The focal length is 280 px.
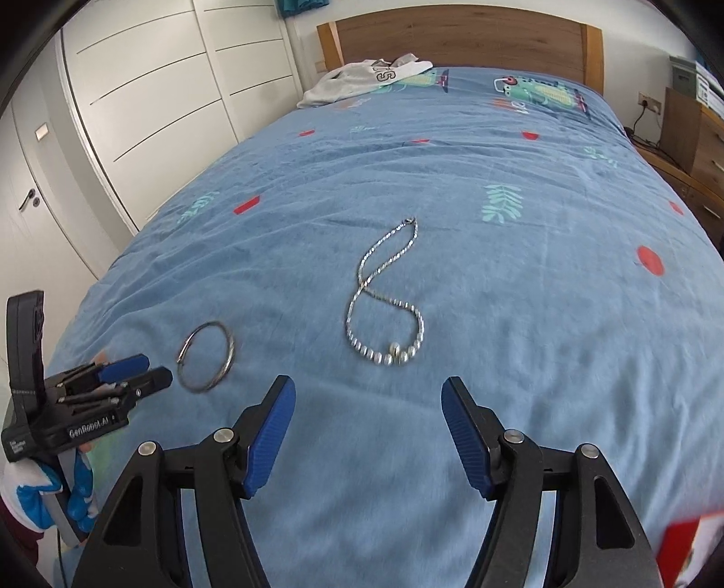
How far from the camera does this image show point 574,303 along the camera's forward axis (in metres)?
0.183

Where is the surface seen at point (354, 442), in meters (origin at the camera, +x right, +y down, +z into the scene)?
(-0.009, 0.079, 0.152)

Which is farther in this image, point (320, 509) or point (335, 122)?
point (335, 122)

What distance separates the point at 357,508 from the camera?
12.7 centimetres

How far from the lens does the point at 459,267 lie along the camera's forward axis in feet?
0.736

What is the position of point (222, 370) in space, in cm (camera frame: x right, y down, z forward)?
(-12.1, 5.2, 20.6)

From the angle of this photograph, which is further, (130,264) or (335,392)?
(130,264)

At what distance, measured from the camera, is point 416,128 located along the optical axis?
0.494m

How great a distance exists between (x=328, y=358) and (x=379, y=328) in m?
0.042

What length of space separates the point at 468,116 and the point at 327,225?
0.533m

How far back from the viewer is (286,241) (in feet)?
0.945

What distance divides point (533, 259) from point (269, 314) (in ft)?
0.783

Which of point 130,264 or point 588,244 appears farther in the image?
point 130,264

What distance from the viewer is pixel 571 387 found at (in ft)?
0.474

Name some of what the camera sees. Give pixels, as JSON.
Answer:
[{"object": "necklace", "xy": [385, 306]}, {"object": "wooden headboard", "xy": [457, 41]}, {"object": "red jewelry box", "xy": [692, 542]}, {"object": "bangle", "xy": [226, 357]}]

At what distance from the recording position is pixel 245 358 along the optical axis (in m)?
0.207

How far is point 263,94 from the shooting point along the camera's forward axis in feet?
3.843

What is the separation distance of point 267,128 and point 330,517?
1143 mm
